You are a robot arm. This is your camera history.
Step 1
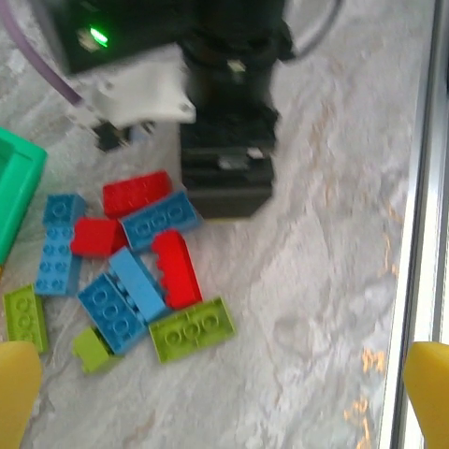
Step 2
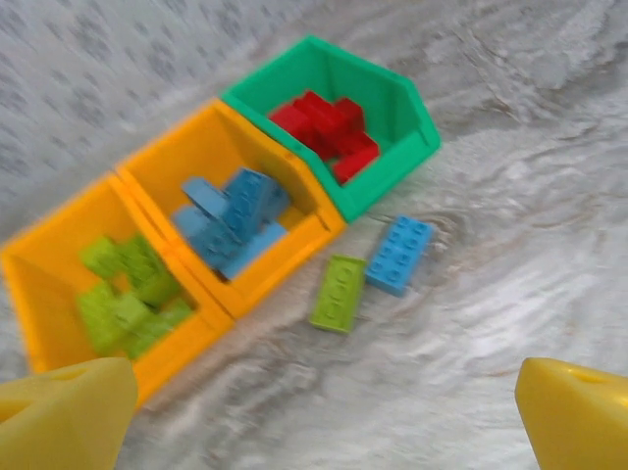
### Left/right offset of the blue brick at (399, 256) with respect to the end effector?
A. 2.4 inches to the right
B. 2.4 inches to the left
A. 2.4 inches to the right

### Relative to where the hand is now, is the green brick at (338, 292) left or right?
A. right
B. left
A. right

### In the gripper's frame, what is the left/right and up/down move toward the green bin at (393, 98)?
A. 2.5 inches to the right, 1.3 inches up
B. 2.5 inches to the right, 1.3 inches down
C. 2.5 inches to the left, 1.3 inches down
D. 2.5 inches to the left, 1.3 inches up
A. 2.5 inches to the right, 1.3 inches up

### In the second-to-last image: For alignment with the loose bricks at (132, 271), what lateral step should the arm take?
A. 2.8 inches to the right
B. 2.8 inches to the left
B. 2.8 inches to the left

